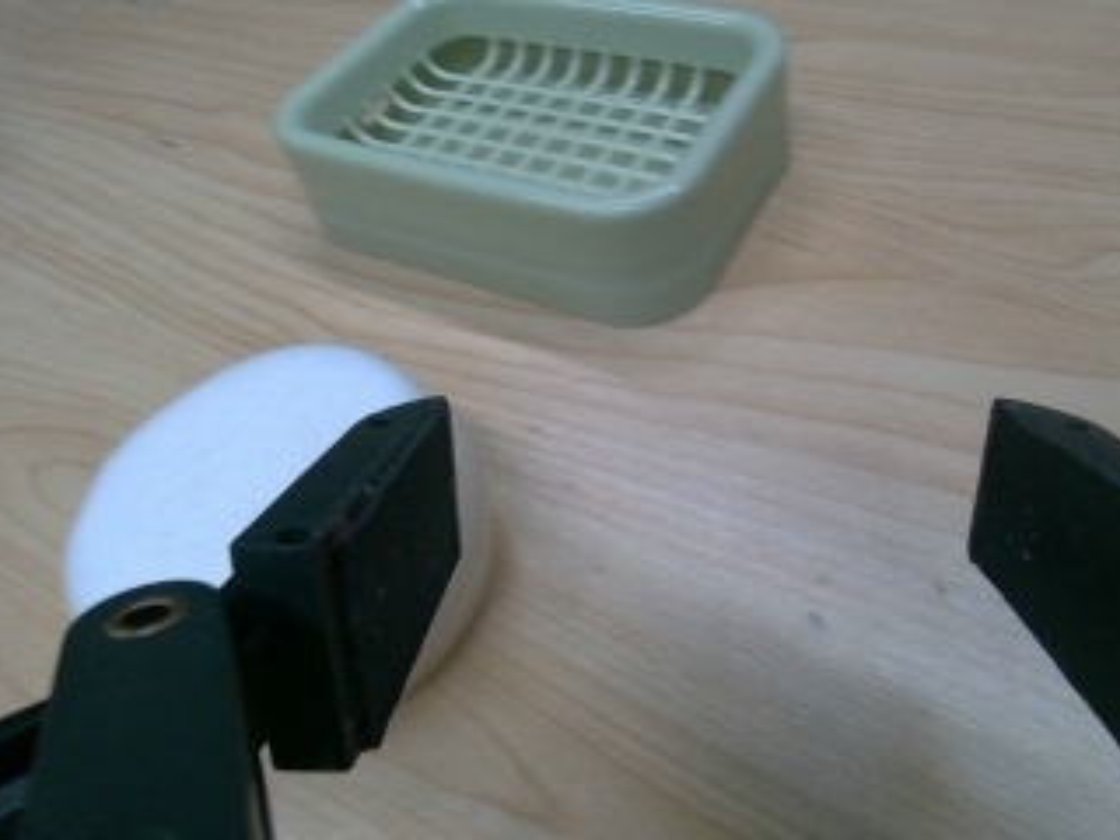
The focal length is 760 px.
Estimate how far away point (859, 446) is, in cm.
15.4
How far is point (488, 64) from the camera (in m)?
0.228
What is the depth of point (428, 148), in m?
0.207
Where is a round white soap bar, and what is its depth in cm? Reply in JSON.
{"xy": [218, 453], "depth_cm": 12.7}
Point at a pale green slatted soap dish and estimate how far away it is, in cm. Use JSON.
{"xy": [533, 141], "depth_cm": 20.6}
